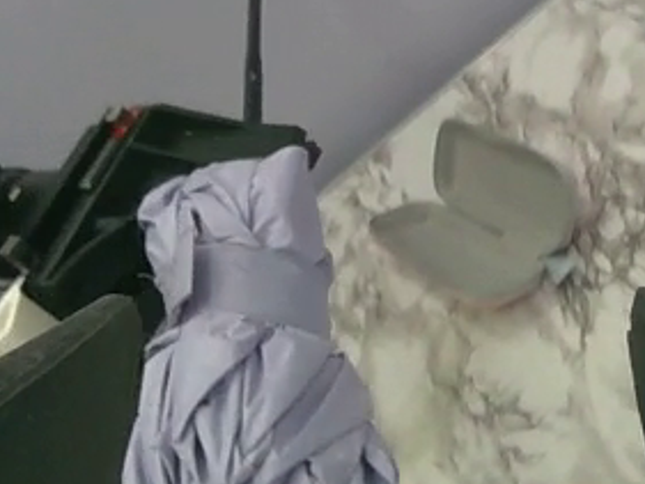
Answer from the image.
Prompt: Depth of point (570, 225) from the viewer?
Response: 70.4 cm, roughly.

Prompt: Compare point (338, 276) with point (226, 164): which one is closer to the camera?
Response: Point (226, 164) sits closer.

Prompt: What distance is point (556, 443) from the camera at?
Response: 63.0 cm.

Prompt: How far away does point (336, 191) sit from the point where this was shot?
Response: The depth is 96.1 cm.

